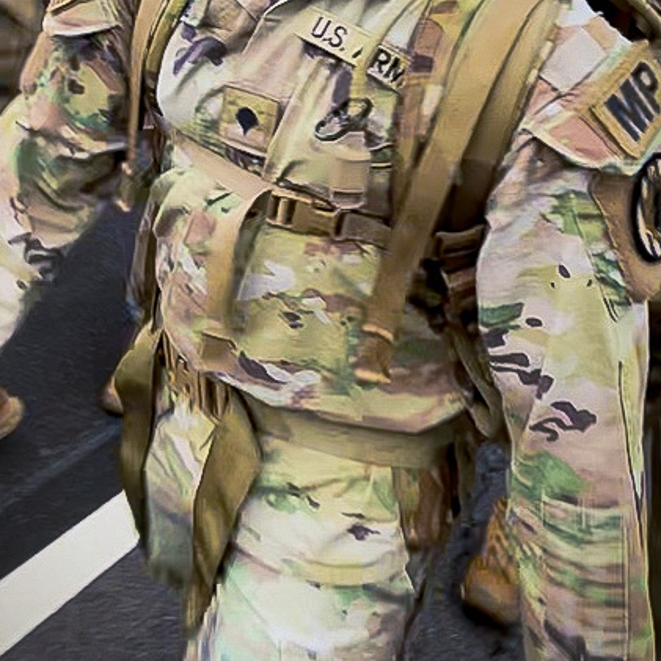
From the viewpoint of this photo, the uniform sleeve seen at [584, 390] is 39.6 inches away.
Relative to the camera, the webbing strap seen at [449, 149] sits at a depth of 40.3 inches.
Measured from the camera, the backpack shoulder strap seen at [474, 90] is 40.0 inches away.
